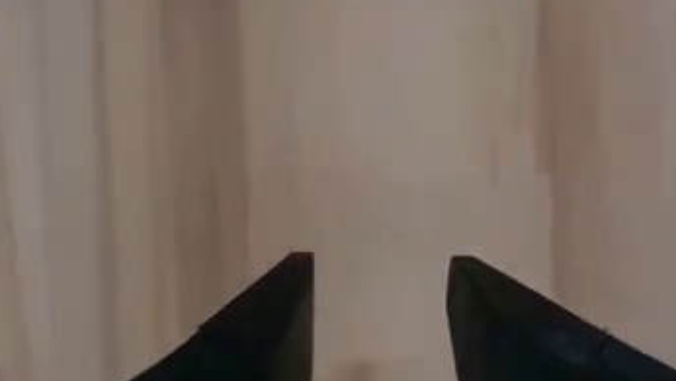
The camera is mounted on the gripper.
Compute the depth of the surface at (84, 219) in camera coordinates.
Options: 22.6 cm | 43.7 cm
22.6 cm
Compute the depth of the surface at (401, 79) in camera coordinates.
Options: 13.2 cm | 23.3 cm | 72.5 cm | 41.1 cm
23.3 cm
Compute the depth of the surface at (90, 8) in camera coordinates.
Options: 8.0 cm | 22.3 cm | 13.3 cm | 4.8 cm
22.3 cm
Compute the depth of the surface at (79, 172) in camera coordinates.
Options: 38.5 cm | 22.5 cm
22.5 cm
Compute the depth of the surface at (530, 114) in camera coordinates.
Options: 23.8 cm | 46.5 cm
23.8 cm
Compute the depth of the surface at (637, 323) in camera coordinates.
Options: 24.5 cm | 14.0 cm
24.5 cm
